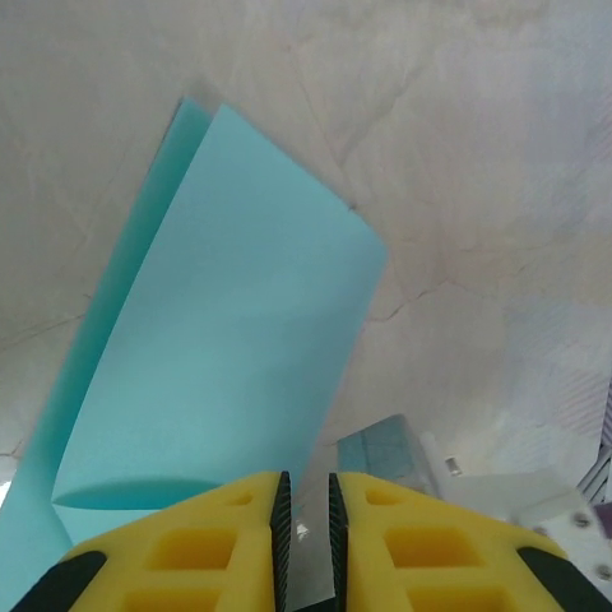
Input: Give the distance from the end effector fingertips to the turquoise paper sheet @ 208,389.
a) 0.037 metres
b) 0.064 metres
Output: b) 0.064 metres
